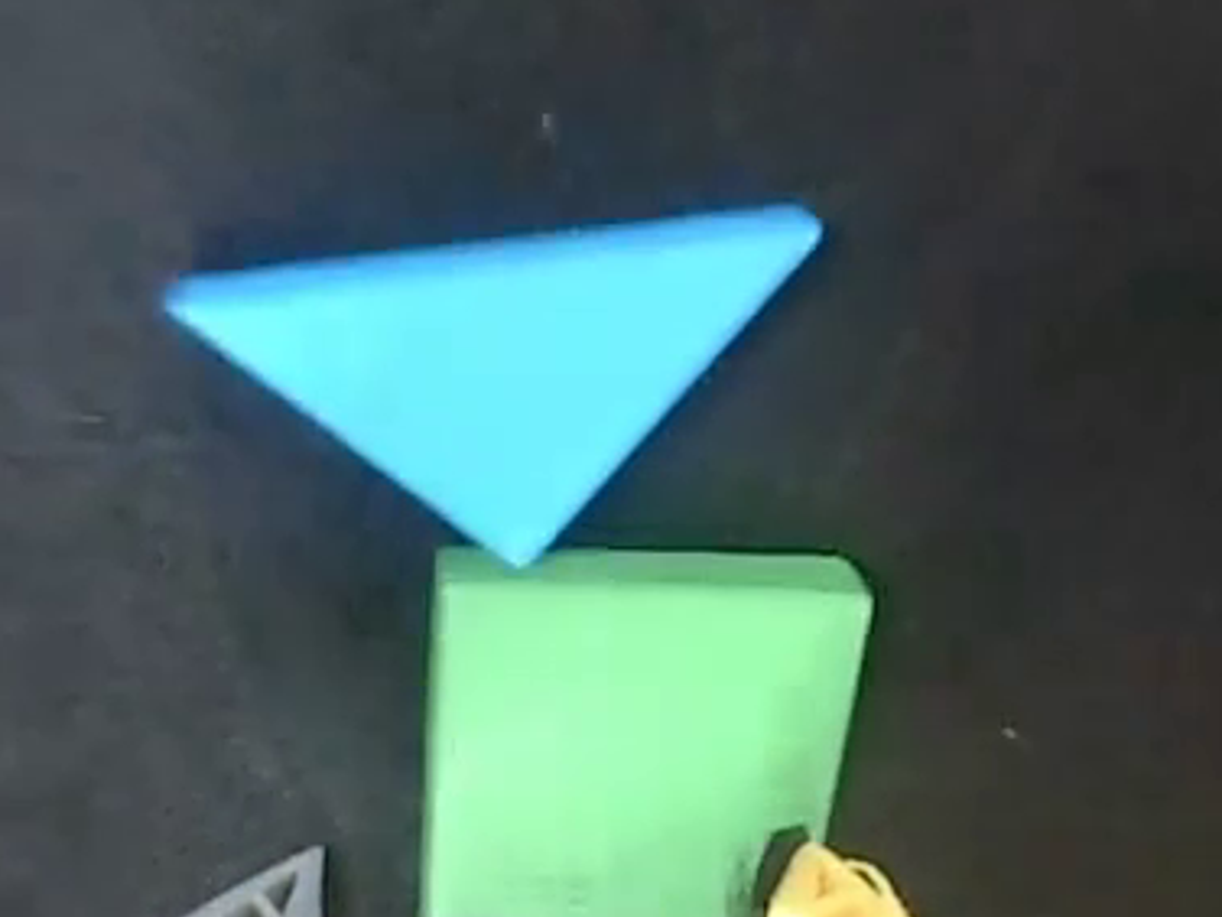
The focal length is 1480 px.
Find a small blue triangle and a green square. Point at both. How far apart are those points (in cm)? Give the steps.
Small blue triangle: at (498, 375), depth ≈ 11.0 cm
Green square: at (641, 710), depth ≈ 12.6 cm
Difference in the image plane ≈ 2.9 cm
Depth difference = 12.6 − 11.0 = 1.6 cm
Straight-line distance = √(difference in the image plane² + depth difference²) = √(2.9² + 1.6²) = 3.3 cm
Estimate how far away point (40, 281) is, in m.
0.108
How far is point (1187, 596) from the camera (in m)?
0.121
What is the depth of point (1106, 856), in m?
0.134
